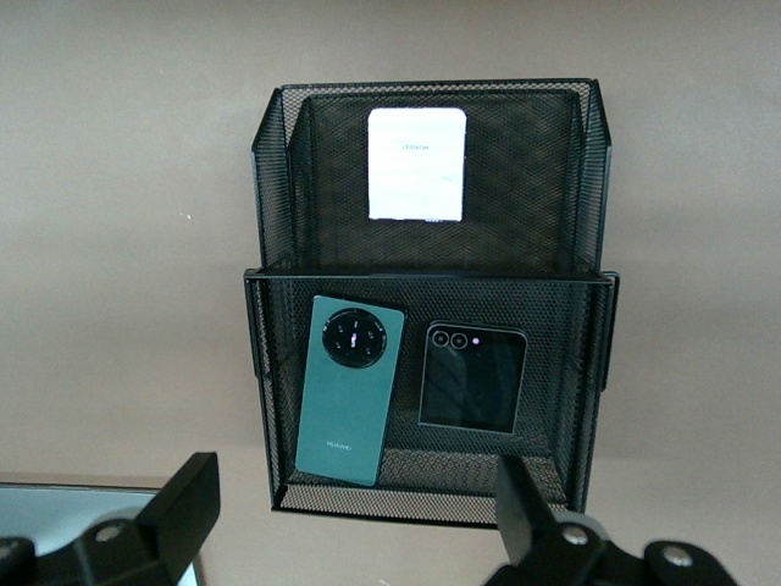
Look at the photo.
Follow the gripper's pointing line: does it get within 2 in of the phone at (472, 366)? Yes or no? no
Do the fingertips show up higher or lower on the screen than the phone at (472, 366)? lower
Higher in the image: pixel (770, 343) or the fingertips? pixel (770, 343)
